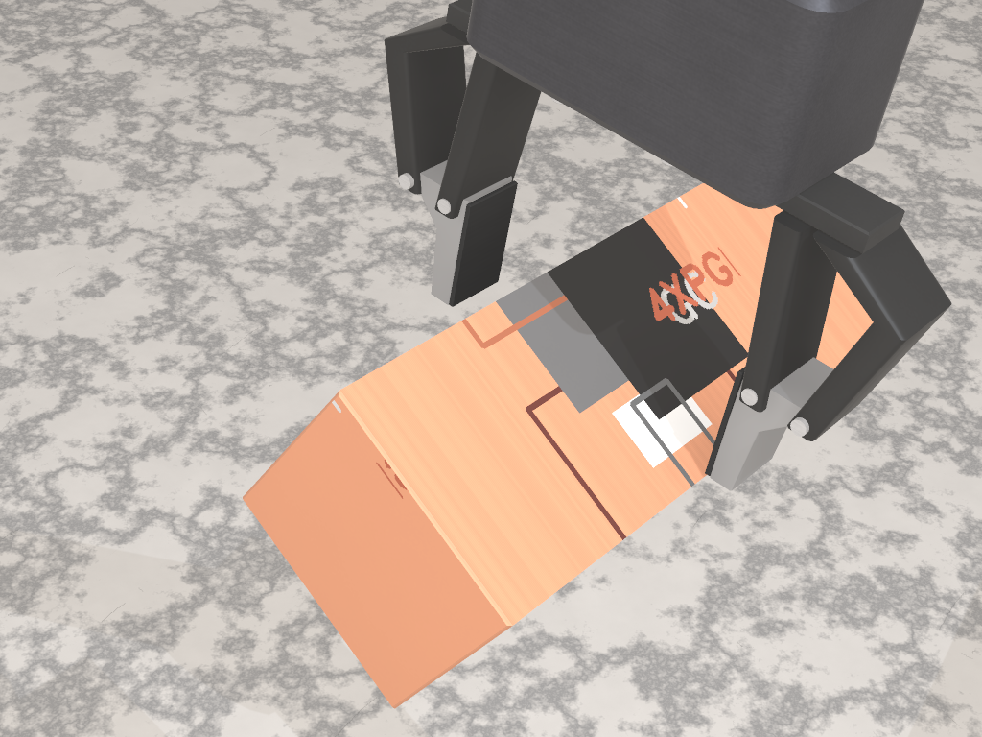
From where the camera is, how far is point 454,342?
423 mm

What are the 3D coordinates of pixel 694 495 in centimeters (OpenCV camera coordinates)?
(20.1, 12.5, 163.5)

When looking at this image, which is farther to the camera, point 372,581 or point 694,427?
point 694,427

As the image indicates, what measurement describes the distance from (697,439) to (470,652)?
0.090 metres

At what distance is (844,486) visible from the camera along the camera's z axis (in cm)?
165.8

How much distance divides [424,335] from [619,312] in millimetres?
1378

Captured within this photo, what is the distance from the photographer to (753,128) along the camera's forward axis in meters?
0.367

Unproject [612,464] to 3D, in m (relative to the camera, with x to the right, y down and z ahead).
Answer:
(0.031, 0.025, 0.430)

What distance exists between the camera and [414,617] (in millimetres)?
415

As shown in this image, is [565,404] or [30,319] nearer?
[565,404]

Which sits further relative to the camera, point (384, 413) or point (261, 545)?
point (261, 545)

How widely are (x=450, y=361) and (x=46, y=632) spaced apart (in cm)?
112.0

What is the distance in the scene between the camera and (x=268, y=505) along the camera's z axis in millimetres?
438

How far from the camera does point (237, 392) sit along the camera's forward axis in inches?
68.26

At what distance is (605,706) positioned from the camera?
1410 mm

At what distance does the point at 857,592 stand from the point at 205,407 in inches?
26.67

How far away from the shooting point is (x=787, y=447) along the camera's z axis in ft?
5.585
